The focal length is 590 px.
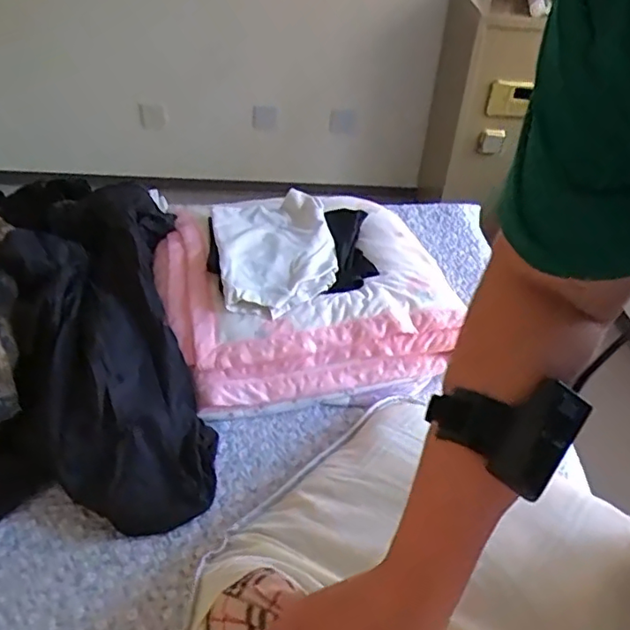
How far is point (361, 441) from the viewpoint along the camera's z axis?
2.493 ft

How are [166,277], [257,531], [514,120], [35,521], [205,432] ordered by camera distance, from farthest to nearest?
[514,120]
[166,277]
[205,432]
[35,521]
[257,531]

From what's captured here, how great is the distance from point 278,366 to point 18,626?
17.42 inches

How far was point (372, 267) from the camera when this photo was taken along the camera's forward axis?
0.966 m

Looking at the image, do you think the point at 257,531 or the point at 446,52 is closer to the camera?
the point at 257,531

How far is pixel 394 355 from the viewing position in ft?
2.890

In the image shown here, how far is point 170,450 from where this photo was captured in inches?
30.11

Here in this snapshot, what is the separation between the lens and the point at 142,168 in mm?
2621

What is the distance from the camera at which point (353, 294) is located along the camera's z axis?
908 mm

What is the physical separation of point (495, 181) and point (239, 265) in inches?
49.06

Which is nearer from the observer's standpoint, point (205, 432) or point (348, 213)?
point (205, 432)

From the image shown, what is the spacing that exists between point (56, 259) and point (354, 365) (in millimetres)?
478

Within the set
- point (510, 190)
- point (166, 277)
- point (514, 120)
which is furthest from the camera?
point (514, 120)

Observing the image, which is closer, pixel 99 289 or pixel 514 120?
pixel 99 289

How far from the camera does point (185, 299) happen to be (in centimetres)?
87.0

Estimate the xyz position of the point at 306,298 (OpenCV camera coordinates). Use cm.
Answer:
(-1.3, -2.5, 88.4)

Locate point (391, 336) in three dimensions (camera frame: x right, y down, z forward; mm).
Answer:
(114, 32, 876)

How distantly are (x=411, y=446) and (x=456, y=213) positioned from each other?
81.1 centimetres

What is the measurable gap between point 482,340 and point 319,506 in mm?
350

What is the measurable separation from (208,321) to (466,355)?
0.527 meters

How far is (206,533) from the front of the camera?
73.9 cm

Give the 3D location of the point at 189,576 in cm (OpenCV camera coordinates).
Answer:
(-14.8, 30.8, 69.0)

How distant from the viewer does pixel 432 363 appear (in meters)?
0.903
